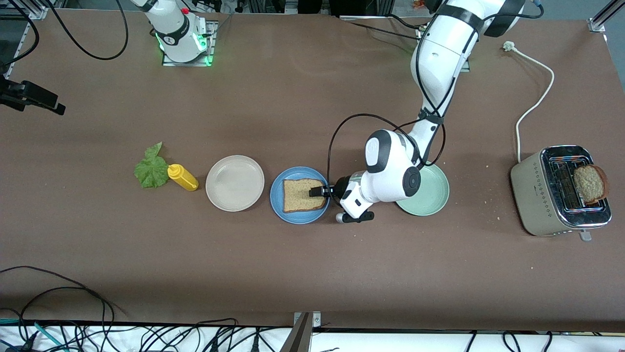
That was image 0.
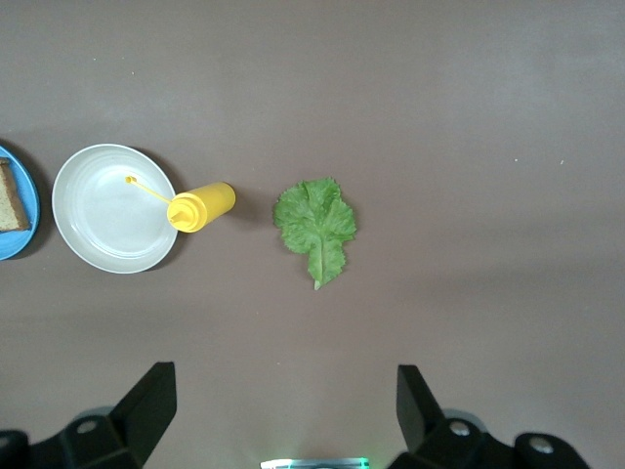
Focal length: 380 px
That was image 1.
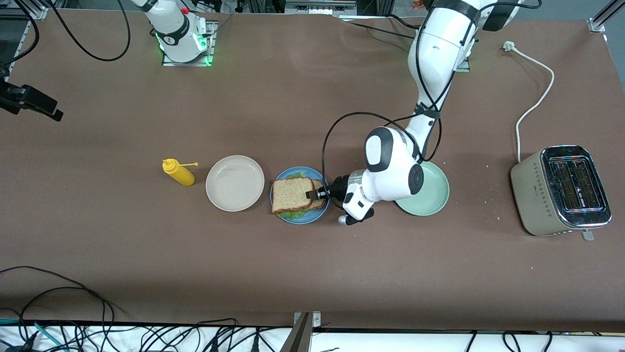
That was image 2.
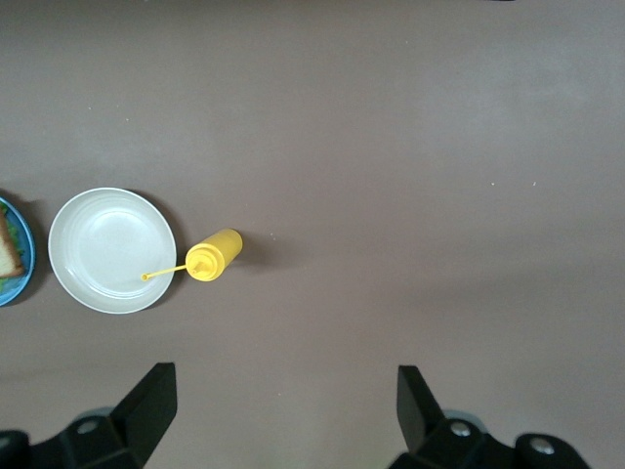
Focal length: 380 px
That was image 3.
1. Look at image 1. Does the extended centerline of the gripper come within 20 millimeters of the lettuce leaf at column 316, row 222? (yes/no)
No.
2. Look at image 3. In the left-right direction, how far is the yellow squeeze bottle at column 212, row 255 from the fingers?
Left by 109 millimeters.
